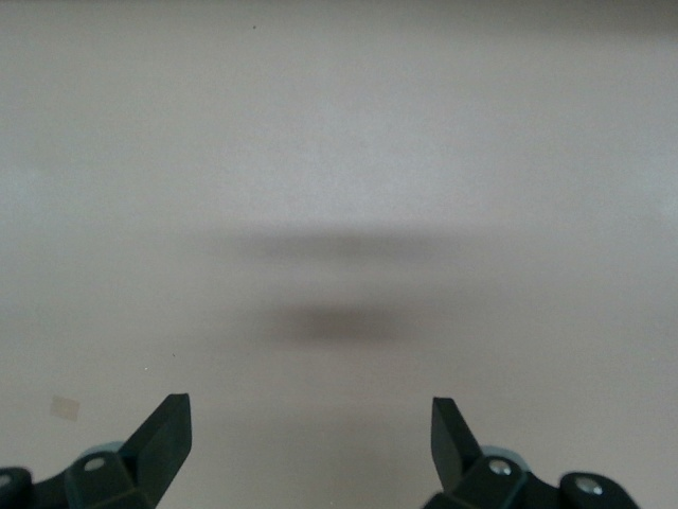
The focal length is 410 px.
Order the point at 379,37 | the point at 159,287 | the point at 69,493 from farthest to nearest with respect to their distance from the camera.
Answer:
the point at 159,287, the point at 379,37, the point at 69,493

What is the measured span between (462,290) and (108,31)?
442 mm

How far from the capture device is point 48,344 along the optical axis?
437 mm

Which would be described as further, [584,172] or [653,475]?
[653,475]

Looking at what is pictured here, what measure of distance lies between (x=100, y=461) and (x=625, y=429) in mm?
526

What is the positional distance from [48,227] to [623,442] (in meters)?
0.662

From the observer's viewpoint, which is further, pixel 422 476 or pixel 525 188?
pixel 422 476

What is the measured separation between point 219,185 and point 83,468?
34.6 centimetres

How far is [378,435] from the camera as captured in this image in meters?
0.448

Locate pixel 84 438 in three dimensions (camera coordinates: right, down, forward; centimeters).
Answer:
(-28.5, 20.2, 44.9)

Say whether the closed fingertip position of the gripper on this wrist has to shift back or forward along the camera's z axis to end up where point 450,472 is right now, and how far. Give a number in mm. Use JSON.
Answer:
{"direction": "back", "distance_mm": 43}

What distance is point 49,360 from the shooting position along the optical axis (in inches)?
17.29

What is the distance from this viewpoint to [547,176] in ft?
1.369

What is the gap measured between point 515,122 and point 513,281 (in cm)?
16.3

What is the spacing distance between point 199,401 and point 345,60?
0.388 metres

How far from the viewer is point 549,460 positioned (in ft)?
1.481

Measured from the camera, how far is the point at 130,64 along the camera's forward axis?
0.405 metres

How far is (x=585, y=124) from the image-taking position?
1.350 feet

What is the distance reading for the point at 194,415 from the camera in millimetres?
445

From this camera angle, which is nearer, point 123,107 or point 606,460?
point 123,107

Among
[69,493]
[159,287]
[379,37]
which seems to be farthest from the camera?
[159,287]

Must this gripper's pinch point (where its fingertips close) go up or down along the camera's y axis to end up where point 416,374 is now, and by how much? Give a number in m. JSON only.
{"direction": "down", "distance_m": 0.068}

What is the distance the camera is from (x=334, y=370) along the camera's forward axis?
1.442 ft

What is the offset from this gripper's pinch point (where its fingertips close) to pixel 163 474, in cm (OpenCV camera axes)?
(-4.5, 0.8, -3.7)

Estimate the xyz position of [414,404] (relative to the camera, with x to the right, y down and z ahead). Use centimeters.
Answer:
(7.9, 16.1, 44.4)

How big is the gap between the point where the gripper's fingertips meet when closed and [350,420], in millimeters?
307

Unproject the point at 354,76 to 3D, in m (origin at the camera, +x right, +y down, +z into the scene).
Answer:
(0.013, -0.178, 0.407)
